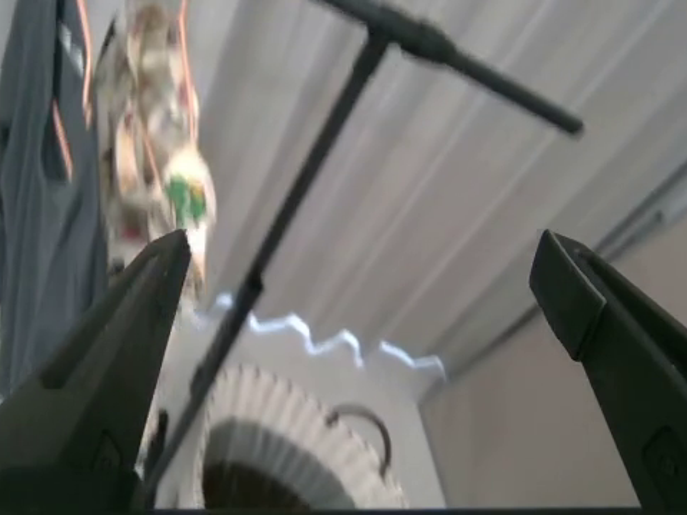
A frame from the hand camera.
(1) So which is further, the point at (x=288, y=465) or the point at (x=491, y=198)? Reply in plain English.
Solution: the point at (x=491, y=198)
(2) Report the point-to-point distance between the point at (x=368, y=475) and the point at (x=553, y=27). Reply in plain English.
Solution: Somewhere around 101.5 cm.
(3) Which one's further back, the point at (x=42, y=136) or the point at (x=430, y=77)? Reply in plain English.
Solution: The point at (x=430, y=77) is further.
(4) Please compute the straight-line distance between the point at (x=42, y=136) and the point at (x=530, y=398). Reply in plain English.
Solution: Roughly 133.1 cm in a straight line.
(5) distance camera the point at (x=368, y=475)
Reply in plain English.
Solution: That's 86.2 cm.
